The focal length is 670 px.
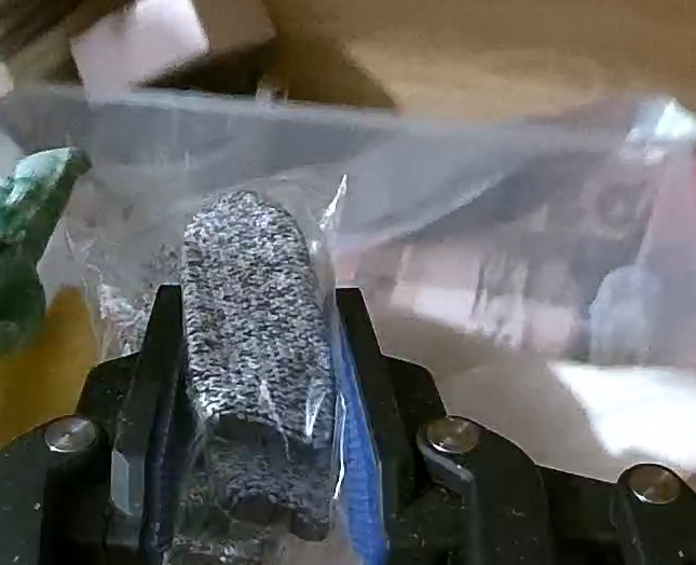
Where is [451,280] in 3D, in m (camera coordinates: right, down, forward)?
(0.040, 0.000, 0.257)

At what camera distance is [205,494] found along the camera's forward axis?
110 mm

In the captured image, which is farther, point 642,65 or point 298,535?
point 642,65

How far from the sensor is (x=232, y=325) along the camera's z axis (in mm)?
118

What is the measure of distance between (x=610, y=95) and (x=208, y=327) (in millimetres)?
248

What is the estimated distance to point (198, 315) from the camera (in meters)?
0.119

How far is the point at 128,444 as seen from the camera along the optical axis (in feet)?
0.255

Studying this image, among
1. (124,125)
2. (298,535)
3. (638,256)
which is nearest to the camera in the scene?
(298,535)

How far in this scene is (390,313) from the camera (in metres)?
0.248

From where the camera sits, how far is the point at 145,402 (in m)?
0.086

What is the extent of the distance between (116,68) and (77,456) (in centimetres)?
23.9

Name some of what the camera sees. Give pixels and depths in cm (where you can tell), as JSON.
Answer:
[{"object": "bin", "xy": [162, 124], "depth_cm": 24.3}, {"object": "clear bag", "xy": [250, 297]}]

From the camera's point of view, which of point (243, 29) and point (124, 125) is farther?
point (243, 29)

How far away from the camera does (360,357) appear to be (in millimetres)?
99

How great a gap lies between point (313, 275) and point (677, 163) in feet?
0.432

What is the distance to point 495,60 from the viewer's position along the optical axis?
0.976ft

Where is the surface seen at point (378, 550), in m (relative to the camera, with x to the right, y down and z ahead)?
(0.004, 0.032, 0.074)

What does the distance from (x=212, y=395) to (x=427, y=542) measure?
2.04 inches
